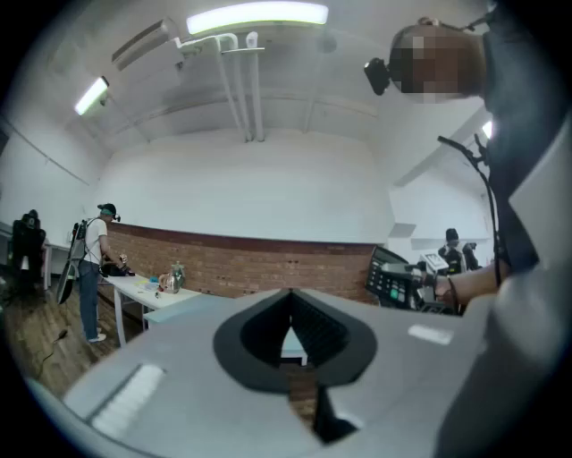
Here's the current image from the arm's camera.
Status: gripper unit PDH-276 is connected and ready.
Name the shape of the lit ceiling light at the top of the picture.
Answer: A long rectangle
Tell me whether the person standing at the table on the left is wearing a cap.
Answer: Yes, a dark cap.
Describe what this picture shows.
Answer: A fisheye view from a gripper shows a room with white walls, a low brick section and ceiling lights, with one person close by on the right and others working further back.
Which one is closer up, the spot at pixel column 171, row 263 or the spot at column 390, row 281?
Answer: It's the spot at column 390, row 281.
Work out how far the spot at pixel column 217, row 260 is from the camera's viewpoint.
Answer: I'd say 1.36 m.
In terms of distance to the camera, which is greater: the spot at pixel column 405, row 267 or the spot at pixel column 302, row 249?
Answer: The more distant is the spot at pixel column 302, row 249.
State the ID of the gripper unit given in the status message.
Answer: The gripper unit's ID is PDH-276.
